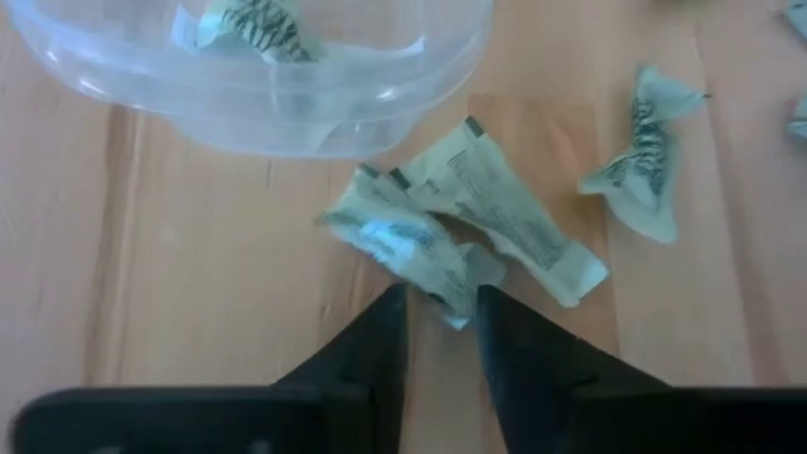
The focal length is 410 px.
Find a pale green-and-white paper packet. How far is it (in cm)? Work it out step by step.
Location: (376, 220)
Endpoints: (393, 271), (433, 220)
Span in pixels = √((433 − 393)² + (271 − 220)²) = 65 px
Physical span ≈ 1.8 cm
Depth = focal length × physical span ÷ span in pixels = 410 × 1.8 ÷ 65 = 11.4 cm
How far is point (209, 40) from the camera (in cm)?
10.9
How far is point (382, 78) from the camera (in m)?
0.122
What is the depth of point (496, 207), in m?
0.122
